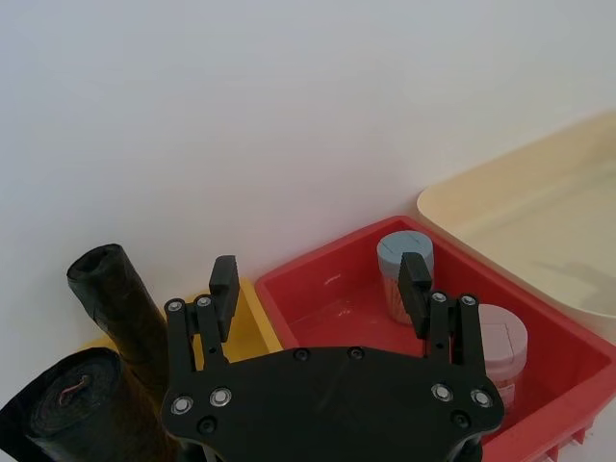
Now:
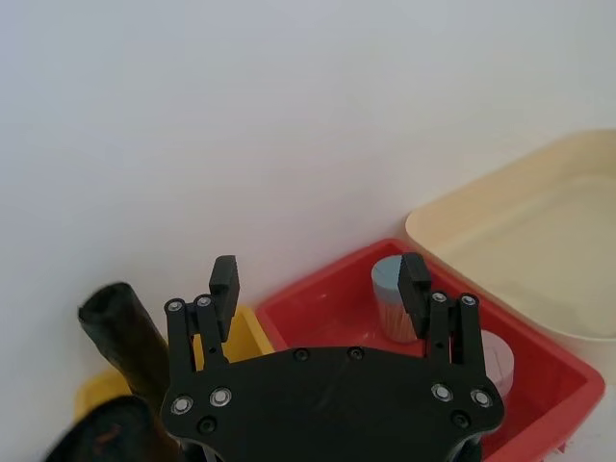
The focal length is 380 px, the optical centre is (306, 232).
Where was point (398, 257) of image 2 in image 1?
[407, 231]
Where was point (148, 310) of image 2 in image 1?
[140, 274]
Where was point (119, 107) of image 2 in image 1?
[113, 56]
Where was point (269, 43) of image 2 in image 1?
out of view
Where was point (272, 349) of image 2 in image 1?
[268, 321]
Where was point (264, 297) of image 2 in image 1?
[264, 271]
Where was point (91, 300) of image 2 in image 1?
[81, 260]
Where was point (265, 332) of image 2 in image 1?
[262, 304]
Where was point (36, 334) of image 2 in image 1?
[27, 294]
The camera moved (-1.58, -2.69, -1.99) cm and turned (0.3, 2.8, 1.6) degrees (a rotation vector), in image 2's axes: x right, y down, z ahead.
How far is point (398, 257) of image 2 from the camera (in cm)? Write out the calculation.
Match in image 1: (407, 231)
Lens distortion: small
Without the rotation = (407, 231) rotated by (-0.3, -2.8, -1.6) degrees = (387, 230)
Parallax in y = 230 − 257 = -27 px
Pixels from centre = 230 − 232 = -2 px
Depth = (focal length × move down − pixels from centre × move ahead) ÷ parallax = (380 × (-2.69) − (-2) × (-1.99)) ÷ (-27) = (-1022.2 − 3.98) ÷ (-27) = -1026.18 ÷ (-27) = 38.0 cm
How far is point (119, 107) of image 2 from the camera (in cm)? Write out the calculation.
Match in image 1: (113, 56)
Lens distortion: small
Without the rotation = (113, 56) rotated by (-0.3, -2.8, -1.6) degrees = (85, 60)
Parallax in y = 60 − 107 = -47 px
Pixels from centre = 60 − 232 = -172 px
Depth = (focal length × move down − pixels from centre × move ahead) ÷ parallax = (380 × (-2.69) − (-172) × (-1.99)) ÷ (-47) = (-1022.2 − 342.28) ÷ (-47) = -1364.48 ÷ (-47) = 29.0 cm
